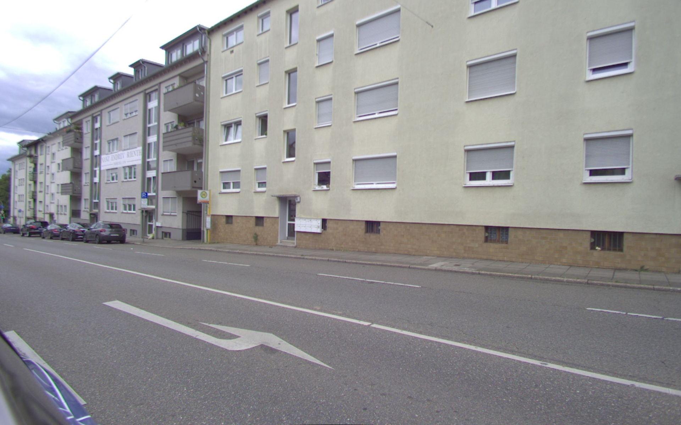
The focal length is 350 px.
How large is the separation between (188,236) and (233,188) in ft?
21.4

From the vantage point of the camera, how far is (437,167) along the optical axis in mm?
13004

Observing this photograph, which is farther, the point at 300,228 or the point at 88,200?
the point at 88,200

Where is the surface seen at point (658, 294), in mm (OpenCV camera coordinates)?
(6374, 1602, 6968)

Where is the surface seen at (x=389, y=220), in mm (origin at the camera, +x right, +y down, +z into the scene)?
(2186, 341, 14238)

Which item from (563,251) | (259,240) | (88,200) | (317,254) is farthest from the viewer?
(88,200)

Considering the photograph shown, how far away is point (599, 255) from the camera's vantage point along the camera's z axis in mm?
9974

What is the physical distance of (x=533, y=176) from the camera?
434 inches

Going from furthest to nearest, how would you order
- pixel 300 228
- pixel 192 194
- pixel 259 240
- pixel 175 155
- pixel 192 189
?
1. pixel 175 155
2. pixel 192 194
3. pixel 192 189
4. pixel 259 240
5. pixel 300 228

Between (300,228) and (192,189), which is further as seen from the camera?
(192,189)

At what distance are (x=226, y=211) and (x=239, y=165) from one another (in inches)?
113

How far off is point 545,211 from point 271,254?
10.5 m

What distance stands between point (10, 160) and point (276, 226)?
71.0 metres

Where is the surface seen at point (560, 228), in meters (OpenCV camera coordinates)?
(6.74, 0.49, 10.58)

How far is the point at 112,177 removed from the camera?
34.2 meters

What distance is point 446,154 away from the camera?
12.8 meters

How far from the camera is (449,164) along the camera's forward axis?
12753mm

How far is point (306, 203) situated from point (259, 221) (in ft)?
13.4

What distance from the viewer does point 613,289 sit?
7543mm

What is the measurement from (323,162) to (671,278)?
1243 cm

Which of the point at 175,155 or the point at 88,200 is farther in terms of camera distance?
the point at 88,200

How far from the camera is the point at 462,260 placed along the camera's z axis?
39.3 feet

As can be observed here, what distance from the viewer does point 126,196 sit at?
31.4 meters
